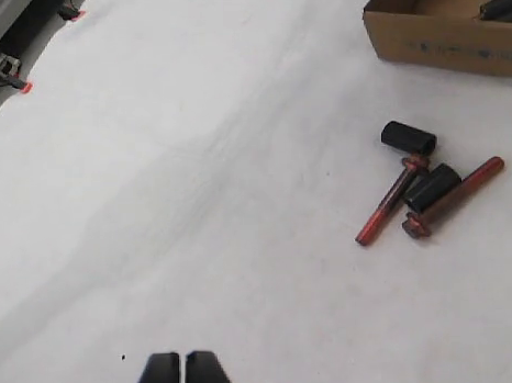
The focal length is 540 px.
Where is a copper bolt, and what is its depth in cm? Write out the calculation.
Location: (415, 164)
Endpoints: (357, 242), (421, 155)
Span in the image = √((421 - 357)² + (242 - 155)²) = 108 px
Physical span ≈ 7.3 cm
Distance = focal length × physical span / span in the image = 540 × 7.3 / 108 = 36.5 cm
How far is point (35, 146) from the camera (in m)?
0.679
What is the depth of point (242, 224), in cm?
44.2
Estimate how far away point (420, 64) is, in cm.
41.8
